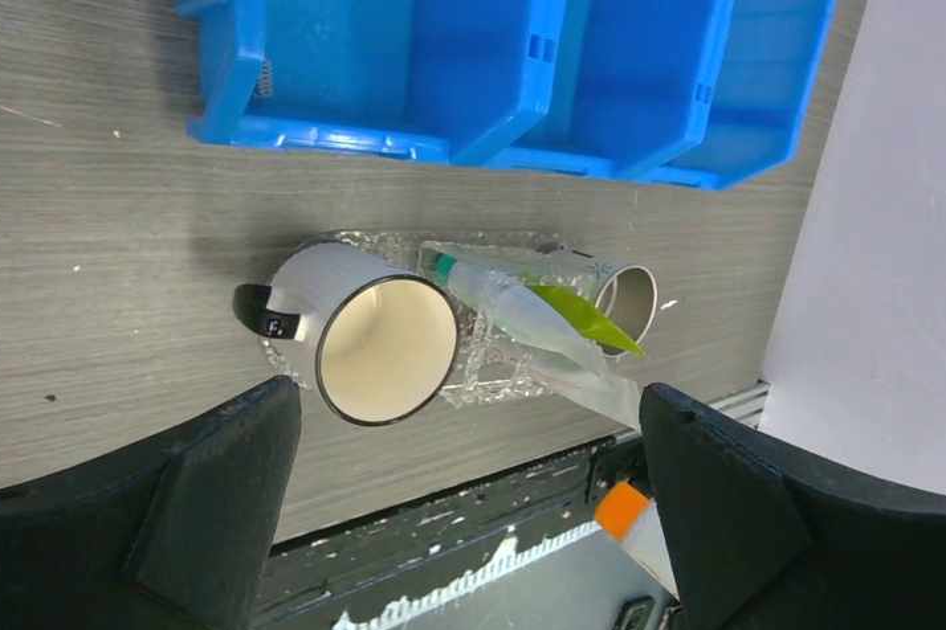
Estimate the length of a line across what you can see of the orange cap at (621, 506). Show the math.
Actual size ≈ 2.7 cm
Endpoints: (604, 530), (635, 489)
Size in the image = sqrt((635 - 604)^2 + (530 - 489)^2) = 51 px
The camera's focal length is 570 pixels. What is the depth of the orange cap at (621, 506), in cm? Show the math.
Distance from the camera = focal length * actual size / size in the image = 570 * 2.7 / 51 = 30.2 cm
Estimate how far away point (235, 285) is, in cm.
34.9
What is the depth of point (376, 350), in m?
0.378
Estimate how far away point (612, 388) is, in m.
0.367
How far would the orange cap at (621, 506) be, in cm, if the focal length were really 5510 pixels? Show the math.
Distance from the camera = focal length * actual size / size in the image = 5510 * 2.7 / 51 = 291.7 cm
